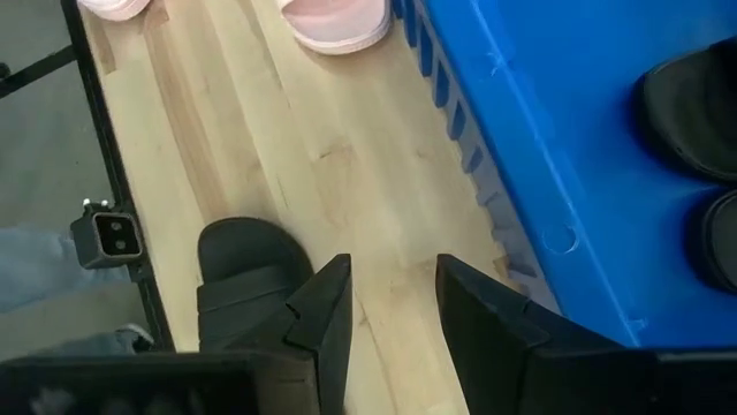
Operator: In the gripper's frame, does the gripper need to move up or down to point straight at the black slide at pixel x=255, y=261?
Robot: down
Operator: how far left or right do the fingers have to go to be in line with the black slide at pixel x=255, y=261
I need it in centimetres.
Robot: 10.3 to the left
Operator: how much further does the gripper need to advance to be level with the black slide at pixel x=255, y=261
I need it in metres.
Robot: 0.177
